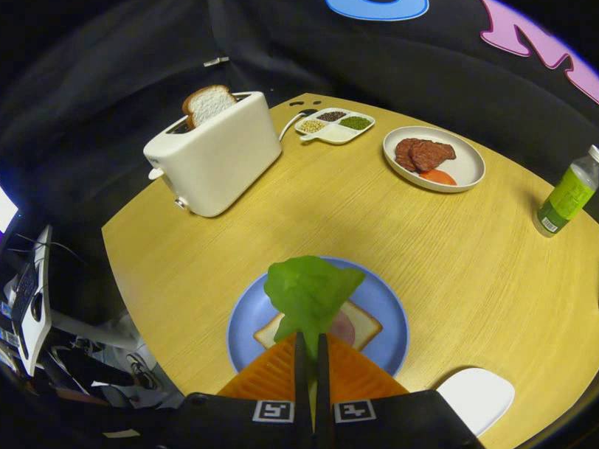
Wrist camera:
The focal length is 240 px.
Checking: how far is the meat plate located at [467, 166] from my camera right now? Roughly is fine. Answer in a sentence. -> Looking through the camera, the meat plate located at [467, 166] is about 0.39 metres away.
Can you tell me which is farther away, the blue plate located at [390, 320] or the bread slice located at [208, 103]? Answer in a sentence. -> Between the blue plate located at [390, 320] and the bread slice located at [208, 103], the more distant from the lens is the bread slice.
Work out how far the toaster located at [216, 154] is from the camera's viewpoint. Roughly is fine. Answer in a sentence. -> Along the camera's viewing axis, the toaster located at [216, 154] is 0.34 metres out.
in the picture how much farther away the spot at pixel [173, 244] is than the spot at pixel [507, 314]
Roughly is fine. Answer in a sentence. -> Relative to the camera, the spot at pixel [173, 244] is deeper than the spot at pixel [507, 314] by 0.18 metres.
What is the depth value of the spot at pixel [501, 293]? Roughly is fine. Answer in a sentence. -> The distance between the lens and the spot at pixel [501, 293] is 0.23 metres.
What is the depth value of the spot at pixel [494, 203]? Roughly is fine. Answer in a sentence. -> The camera sees the spot at pixel [494, 203] at a depth of 0.33 metres.
